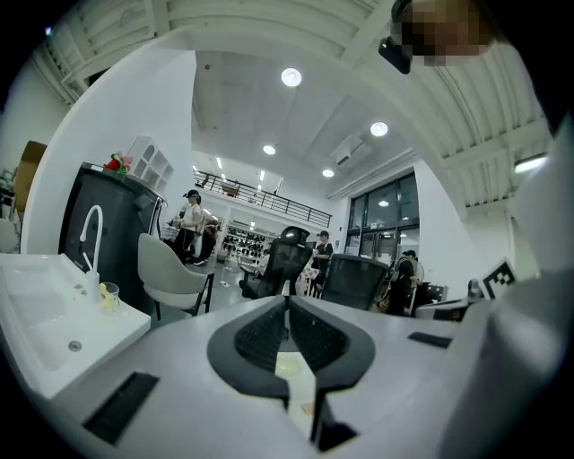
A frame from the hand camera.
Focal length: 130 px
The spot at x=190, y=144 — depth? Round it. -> 2.63 m.
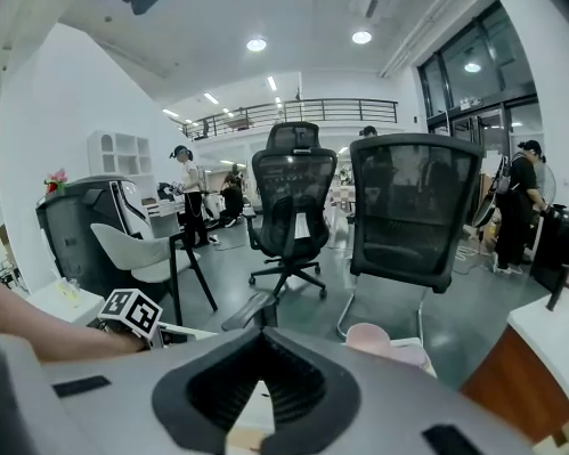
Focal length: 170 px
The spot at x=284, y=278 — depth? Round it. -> 1.29 m.
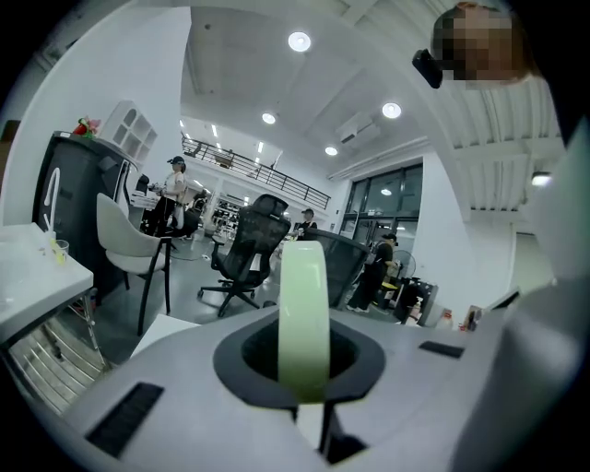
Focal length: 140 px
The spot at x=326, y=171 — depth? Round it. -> 7.03 m.
